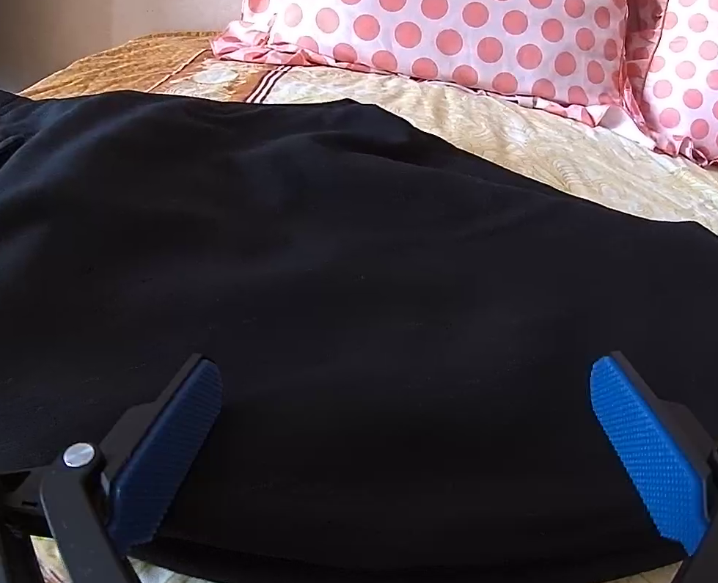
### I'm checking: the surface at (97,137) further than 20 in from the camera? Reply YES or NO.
NO

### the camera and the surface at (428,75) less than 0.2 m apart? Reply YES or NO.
NO

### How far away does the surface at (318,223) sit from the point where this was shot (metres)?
around 0.194 m

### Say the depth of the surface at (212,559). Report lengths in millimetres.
around 90 mm

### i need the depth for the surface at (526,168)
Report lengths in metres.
around 0.294 m

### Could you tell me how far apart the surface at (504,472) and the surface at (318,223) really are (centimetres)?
around 12.7 cm

